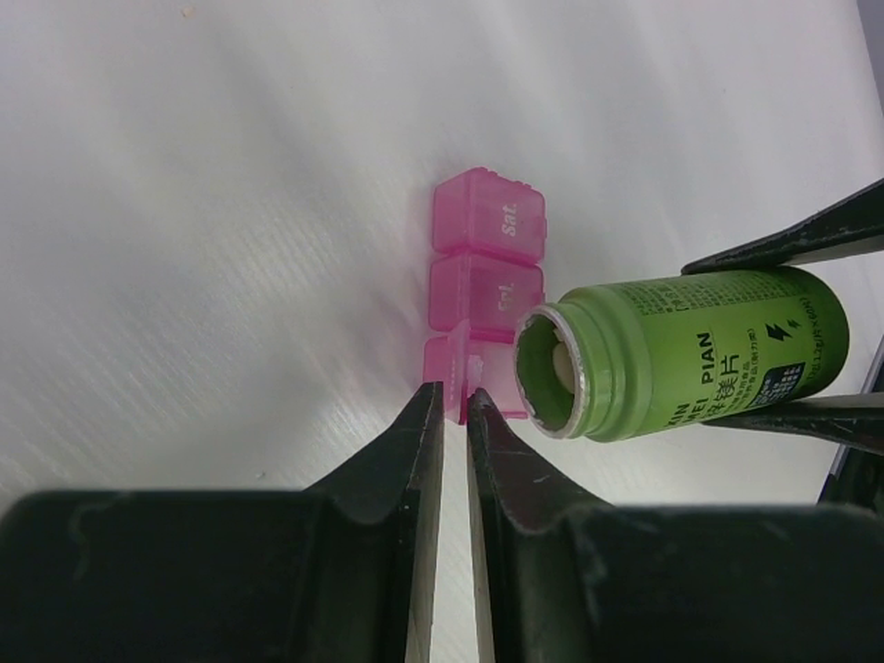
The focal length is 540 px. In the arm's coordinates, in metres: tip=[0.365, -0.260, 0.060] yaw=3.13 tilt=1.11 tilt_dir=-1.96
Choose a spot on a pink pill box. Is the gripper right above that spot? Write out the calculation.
Pink pill box: at (489, 217)
Going straight down, the gripper lands at: (380, 400)
Offset right in the picture ≈ 0.027 m
Offset up in the picture ≈ 0.062 m
Picture right, in the arm's axes = (cos(yaw), sin(yaw)) = (cos(3.13), sin(3.13)) = (-1.000, 0.012)
Picture up, in the arm's axes = (-sin(yaw), cos(yaw)) = (-0.012, -1.000)
Move = offset right · picture right + offset up · picture up = 0.027 · (-1.000, 0.012) + 0.062 · (-0.012, -1.000) = (-0.028, -0.062) m
Goal = tip + move = (0.365, -0.260) + (-0.028, -0.062) = (0.337, -0.322) m
Length of the move = √((-0.028)² + (-0.062)²) = 0.068 m
Lined up (within 0.02 m)? 0.068 ≥ 0.02, so no
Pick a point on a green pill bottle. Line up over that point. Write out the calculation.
Green pill bottle: at (622, 359)
Going straight down, the gripper lands at: (380, 400)
Offset right in the picture ≈ 0.039 m
Offset up in the picture ≈ 0.011 m
Picture right, in the arm's axes = (cos(yaw), sin(yaw)) = (cos(3.13), sin(3.13)) = (-1.000, 0.012)
Picture up, in the arm's axes = (-sin(yaw), cos(yaw)) = (-0.012, -1.000)
Move = offset right · picture right + offset up · picture up = 0.039 · (-1.000, 0.012) + 0.011 · (-0.012, -1.000) = (-0.039, -0.011) m
Goal = tip + move = (0.365, -0.260) + (-0.039, -0.011) = (0.326, -0.271) m
Length of the move = √((-0.039)² + (-0.011)²) = 0.041 m
Lined up to begin with (within 0.02 m)? 0.041 ≥ 0.02, so no
